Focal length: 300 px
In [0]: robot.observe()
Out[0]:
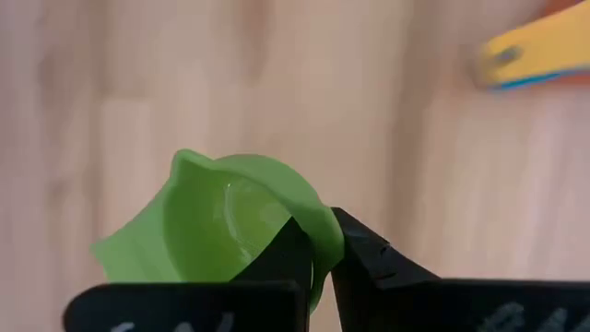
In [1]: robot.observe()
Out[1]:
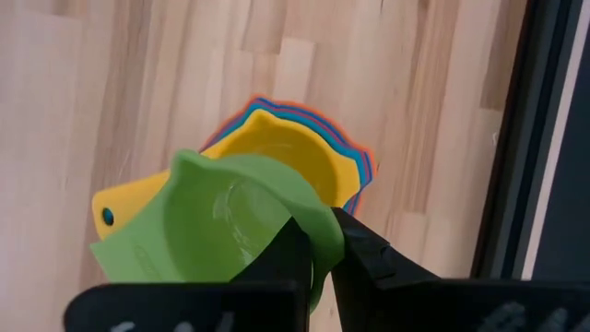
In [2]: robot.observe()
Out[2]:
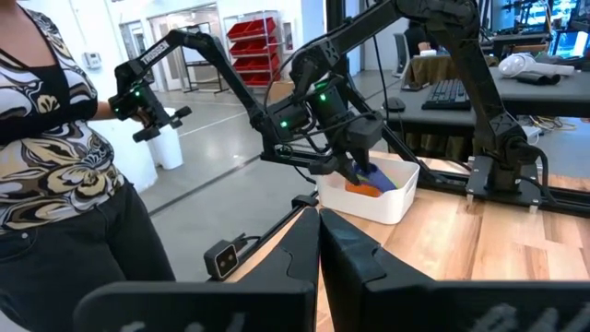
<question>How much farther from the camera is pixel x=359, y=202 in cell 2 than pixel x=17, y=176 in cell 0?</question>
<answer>0.354 meters.</answer>
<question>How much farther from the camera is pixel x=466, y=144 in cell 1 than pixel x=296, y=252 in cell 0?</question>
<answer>0.131 meters.</answer>
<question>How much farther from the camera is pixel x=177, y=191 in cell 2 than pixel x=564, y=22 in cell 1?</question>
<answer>2.540 meters.</answer>
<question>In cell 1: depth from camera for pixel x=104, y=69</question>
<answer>Approx. 0.208 meters.</answer>
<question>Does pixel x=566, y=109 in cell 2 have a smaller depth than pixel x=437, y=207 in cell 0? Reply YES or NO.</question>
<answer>NO.</answer>
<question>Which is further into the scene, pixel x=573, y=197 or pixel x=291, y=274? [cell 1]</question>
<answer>Pixel x=573, y=197.</answer>
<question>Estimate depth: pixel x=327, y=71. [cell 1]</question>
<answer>Approx. 0.202 meters.</answer>
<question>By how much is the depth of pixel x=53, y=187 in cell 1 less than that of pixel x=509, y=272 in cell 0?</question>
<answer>0.055 meters.</answer>
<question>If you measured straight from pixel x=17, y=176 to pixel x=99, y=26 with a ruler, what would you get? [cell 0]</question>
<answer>Approx. 0.149 meters.</answer>
